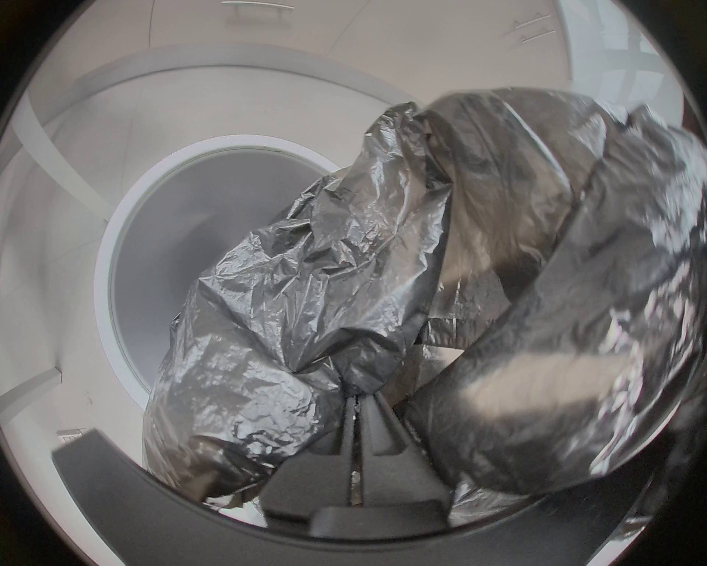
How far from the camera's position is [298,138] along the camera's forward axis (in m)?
0.369

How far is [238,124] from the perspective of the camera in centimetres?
28.8
